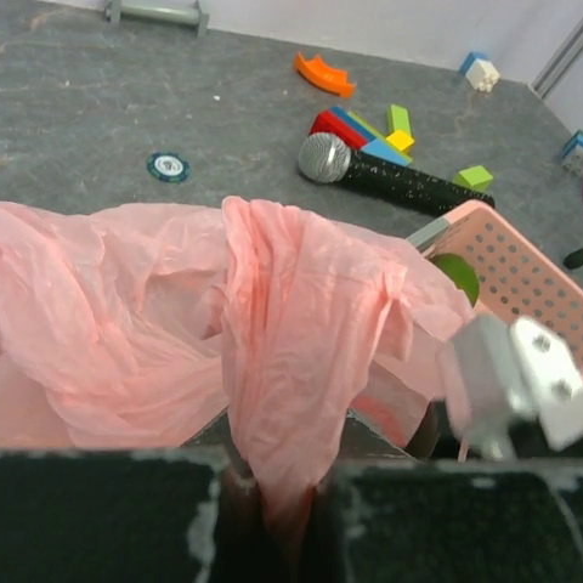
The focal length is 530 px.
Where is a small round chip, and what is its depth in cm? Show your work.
Location: (169, 169)
Edges: (147, 168), (188, 168)
Apparent size = 188 - 147 = 41 px
Real size ~ 3.8 cm
Distance = focal length * real size / apparent size = 530 * 3.8 / 41 = 49.1 cm
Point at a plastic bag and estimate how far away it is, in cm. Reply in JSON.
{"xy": [136, 316], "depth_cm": 17.2}
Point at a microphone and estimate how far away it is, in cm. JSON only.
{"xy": [329, 163], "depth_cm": 53.2}
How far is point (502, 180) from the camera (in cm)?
71.0
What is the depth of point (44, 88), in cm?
50.9
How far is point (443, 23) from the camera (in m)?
0.804
